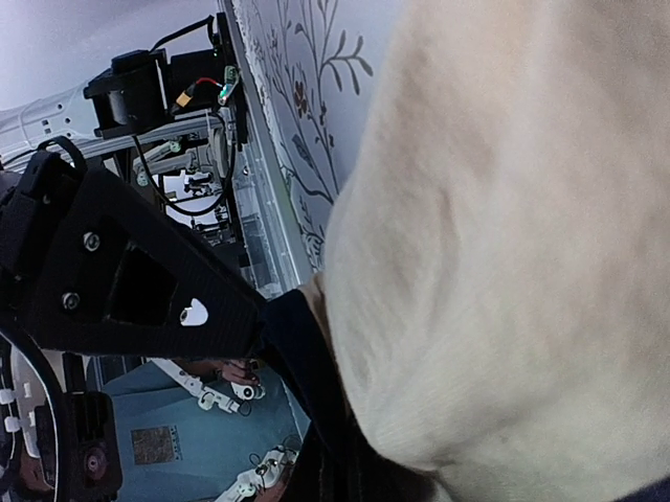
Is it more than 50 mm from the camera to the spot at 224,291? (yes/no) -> yes
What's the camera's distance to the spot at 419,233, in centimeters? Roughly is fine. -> I'd say 6 cm.
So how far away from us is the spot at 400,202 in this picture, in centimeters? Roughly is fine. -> The depth is 7 cm.
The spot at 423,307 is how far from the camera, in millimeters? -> Somewhere near 64 mm.
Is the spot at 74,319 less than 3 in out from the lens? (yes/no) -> no
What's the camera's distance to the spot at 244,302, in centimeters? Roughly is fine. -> The depth is 10 cm.
